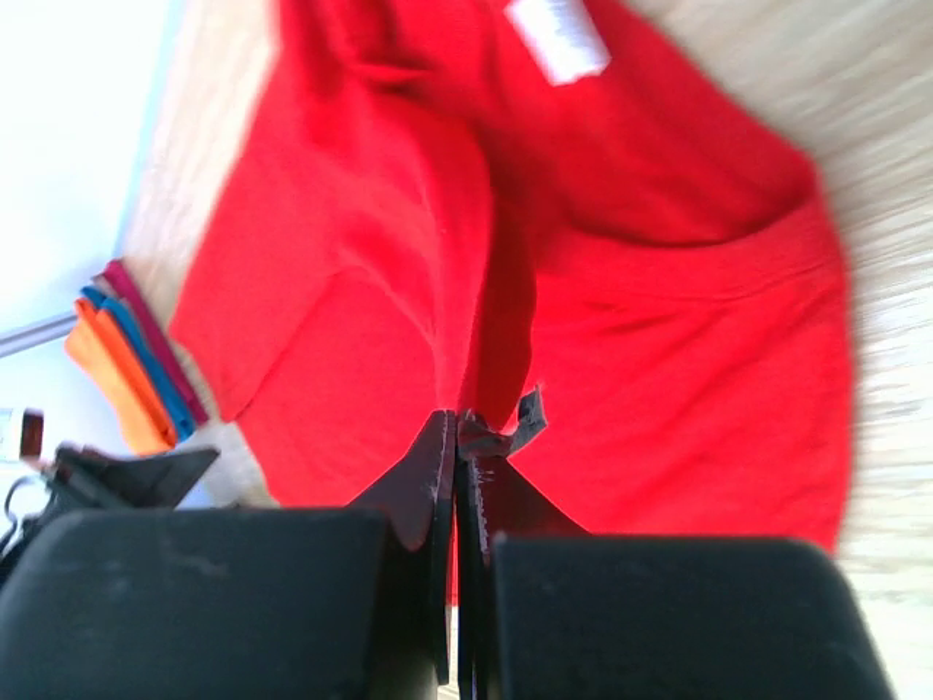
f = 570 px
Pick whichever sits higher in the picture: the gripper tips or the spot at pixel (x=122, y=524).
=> The gripper tips.
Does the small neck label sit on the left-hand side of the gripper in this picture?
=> No.
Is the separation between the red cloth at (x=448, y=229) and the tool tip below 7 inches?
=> Yes.
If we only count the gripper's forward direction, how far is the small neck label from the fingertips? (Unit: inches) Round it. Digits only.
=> 3
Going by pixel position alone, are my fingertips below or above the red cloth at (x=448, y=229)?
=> Below.
